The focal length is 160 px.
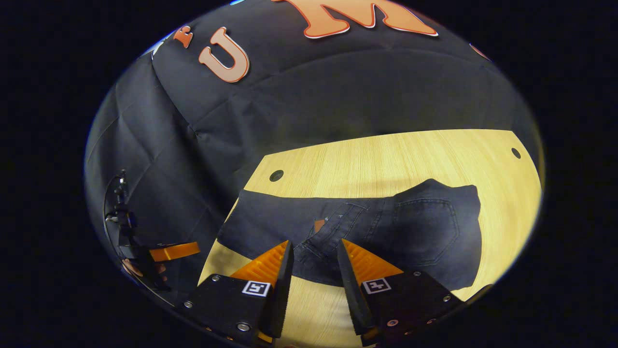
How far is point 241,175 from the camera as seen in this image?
2.684ft

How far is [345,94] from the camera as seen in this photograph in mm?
361

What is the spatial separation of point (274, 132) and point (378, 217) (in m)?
0.517

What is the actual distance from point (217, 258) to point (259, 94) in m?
0.622

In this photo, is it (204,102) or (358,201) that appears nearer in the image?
(358,201)

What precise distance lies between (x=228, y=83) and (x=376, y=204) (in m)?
0.647

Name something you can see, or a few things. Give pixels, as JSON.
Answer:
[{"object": "back pocket", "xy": [427, 226]}]

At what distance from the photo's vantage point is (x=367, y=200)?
29.2 centimetres

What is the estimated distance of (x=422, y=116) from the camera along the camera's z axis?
322mm

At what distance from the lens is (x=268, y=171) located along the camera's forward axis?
1.956ft

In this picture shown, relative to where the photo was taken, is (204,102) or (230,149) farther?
(230,149)

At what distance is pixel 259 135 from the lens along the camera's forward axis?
2.064ft

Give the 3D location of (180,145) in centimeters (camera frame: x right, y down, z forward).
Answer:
(-67.6, -19.0, 57.1)

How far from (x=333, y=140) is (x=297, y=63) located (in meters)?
0.317

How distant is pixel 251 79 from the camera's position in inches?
14.97

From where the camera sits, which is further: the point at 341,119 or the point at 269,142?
the point at 269,142

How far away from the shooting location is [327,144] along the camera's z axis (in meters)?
0.539

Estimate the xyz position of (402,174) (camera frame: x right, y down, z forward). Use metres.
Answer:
(0.215, -0.008, 0.312)
